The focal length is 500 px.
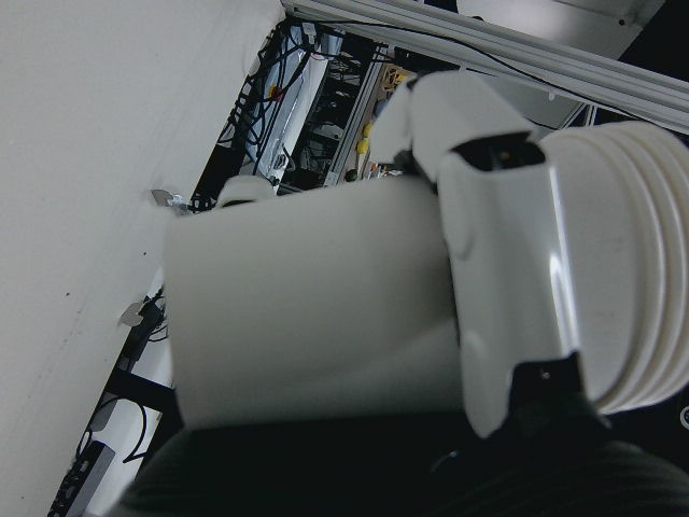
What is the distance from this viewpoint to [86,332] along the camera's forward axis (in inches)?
19.87

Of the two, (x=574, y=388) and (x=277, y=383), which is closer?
(x=574, y=388)

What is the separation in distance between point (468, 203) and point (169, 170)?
544mm

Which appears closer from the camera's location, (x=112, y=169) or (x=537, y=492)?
(x=537, y=492)

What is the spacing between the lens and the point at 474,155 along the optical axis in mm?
81

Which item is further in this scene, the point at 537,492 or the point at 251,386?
the point at 251,386

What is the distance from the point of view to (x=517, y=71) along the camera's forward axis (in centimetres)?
67.8

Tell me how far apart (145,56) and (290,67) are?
49.0 cm

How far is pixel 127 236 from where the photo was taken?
1.712ft

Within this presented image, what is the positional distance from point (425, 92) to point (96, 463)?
0.87 m

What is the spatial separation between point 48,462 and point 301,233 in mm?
553

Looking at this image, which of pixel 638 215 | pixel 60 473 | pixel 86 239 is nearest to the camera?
pixel 638 215

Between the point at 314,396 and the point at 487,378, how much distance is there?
0.04 metres

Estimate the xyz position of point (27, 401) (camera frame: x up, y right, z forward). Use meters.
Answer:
(-0.125, -0.285, 0.445)

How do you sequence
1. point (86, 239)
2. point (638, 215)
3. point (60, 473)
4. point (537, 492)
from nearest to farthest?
1. point (537, 492)
2. point (638, 215)
3. point (86, 239)
4. point (60, 473)

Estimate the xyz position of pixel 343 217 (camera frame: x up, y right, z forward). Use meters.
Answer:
(0.009, 0.000, 0.105)

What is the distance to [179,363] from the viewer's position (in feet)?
0.32

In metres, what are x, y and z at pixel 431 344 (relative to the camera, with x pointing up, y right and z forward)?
(-0.016, 0.017, 0.098)

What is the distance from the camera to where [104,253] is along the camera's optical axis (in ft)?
1.61

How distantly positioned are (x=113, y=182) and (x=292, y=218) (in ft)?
1.38

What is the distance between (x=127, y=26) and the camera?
0.41 meters

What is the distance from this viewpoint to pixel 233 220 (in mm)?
109

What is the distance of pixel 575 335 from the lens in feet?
0.25
